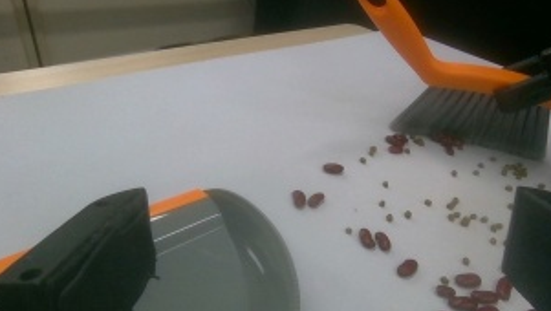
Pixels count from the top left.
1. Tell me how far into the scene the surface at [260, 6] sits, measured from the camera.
about 163.5cm
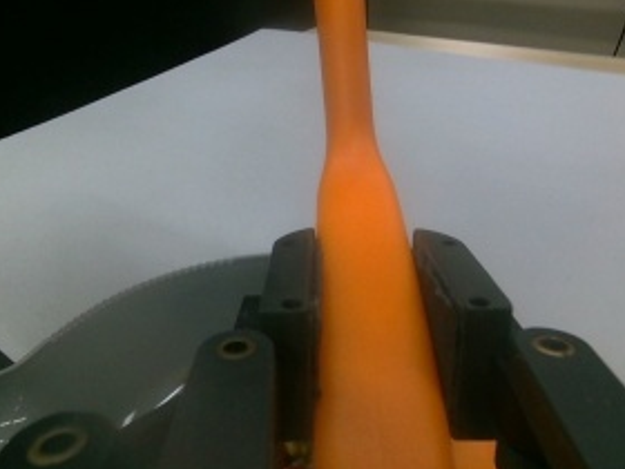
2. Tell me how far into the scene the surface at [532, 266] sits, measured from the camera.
about 21.4cm
